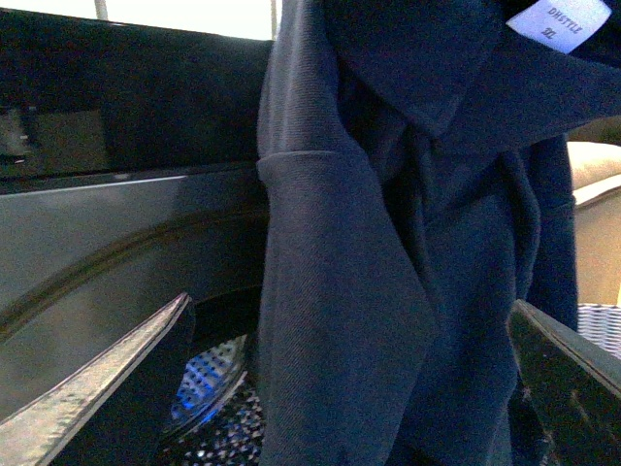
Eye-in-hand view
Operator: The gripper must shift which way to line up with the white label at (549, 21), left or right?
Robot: right
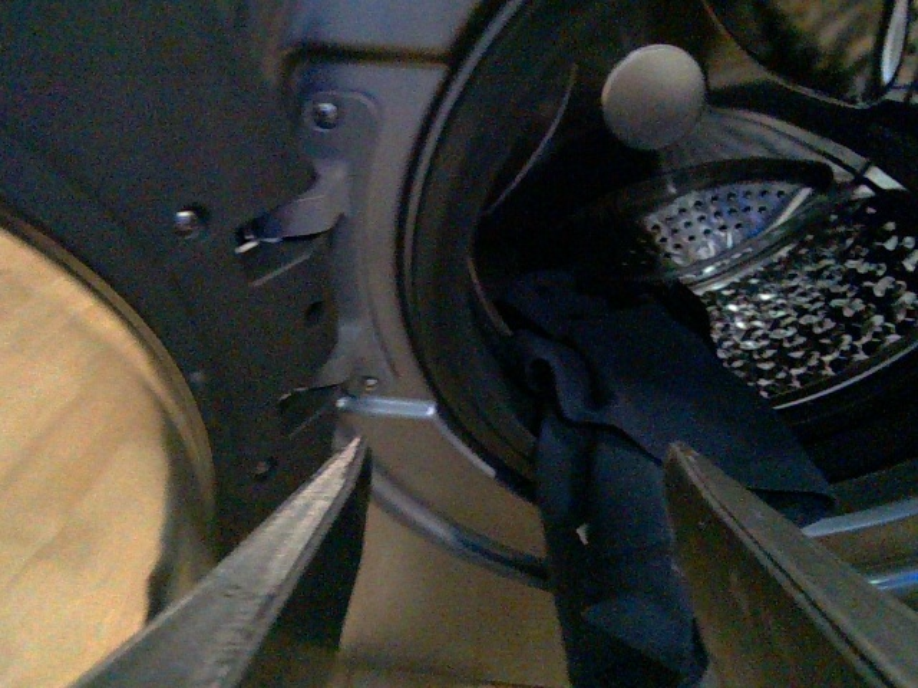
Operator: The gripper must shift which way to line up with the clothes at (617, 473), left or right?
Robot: right
